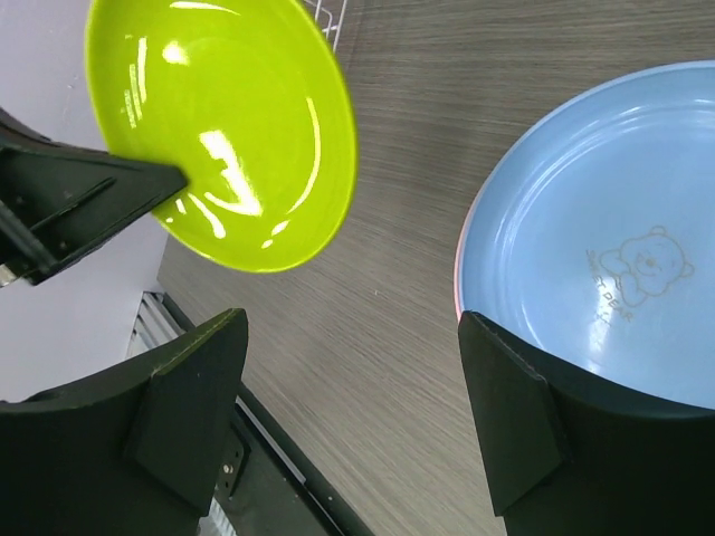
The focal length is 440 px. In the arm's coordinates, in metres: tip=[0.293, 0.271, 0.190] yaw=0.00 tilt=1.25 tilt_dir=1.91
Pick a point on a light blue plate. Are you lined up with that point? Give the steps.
Light blue plate: pixel (603, 223)
Spot straight below the gripper: (552, 345)
Gap right in the picture ≈ 0.041 m
Gap up in the picture ≈ 0.065 m
Picture right, in the arm's axes = (cos(yaw), sin(yaw)) = (cos(0.00), sin(0.00)) = (1.000, 0.000)
Picture up, in the arm's axes = (-sin(yaw), cos(yaw)) = (0.000, 1.000)
Move = gap right * picture right + gap up * picture up = 0.041 * (1.000, 0.000) + 0.065 * (0.000, 1.000) = (0.041, 0.065) m
New position = tip + move = (0.293, 0.271) + (0.041, 0.065) = (0.334, 0.336) m
Distance to move = sqrt(0.041^2 + 0.065^2) = 0.077 m
Lined up (within 0.02 m)? 0.077 >= 0.02, so no
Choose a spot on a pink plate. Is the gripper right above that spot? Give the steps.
Pink plate: pixel (457, 269)
Spot straight below the gripper: (552, 345)
Gap right in the picture ≈ -0.044 m
Gap up in the picture ≈ 0.049 m
Picture right, in the arm's axes = (cos(yaw), sin(yaw)) = (cos(0.00), sin(0.00)) = (1.000, 0.000)
Picture up, in the arm's axes = (-sin(yaw), cos(yaw)) = (0.000, 1.000)
Move = gap right * picture right + gap up * picture up = -0.044 * (1.000, 0.000) + 0.049 * (0.000, 1.000) = (-0.044, 0.049) m
New position = tip + move = (0.293, 0.271) + (-0.044, 0.049) = (0.249, 0.320) m
Distance to move = sqrt((-0.044)^2 + 0.049^2) = 0.066 m
Lined up (within 0.02 m)? 0.066 >= 0.02, so no
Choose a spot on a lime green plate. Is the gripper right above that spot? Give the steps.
Lime green plate: pixel (223, 124)
Spot straight below the gripper: (552, 345)
Gap right in the picture ≈ -0.082 m
Gap up in the picture ≈ 0.104 m
Picture right, in the arm's axes = (cos(yaw), sin(yaw)) = (cos(0.00), sin(0.00)) = (1.000, 0.000)
Picture up, in the arm's axes = (-sin(yaw), cos(yaw)) = (0.000, 1.000)
Move = gap right * picture right + gap up * picture up = -0.082 * (1.000, 0.000) + 0.104 * (0.000, 1.000) = (-0.082, 0.104) m
New position = tip + move = (0.293, 0.271) + (-0.082, 0.104) = (0.211, 0.375) m
Distance to move = sqrt((-0.082)^2 + 0.104^2) = 0.132 m
Lined up (within 0.02 m)? 0.132 >= 0.02, so no
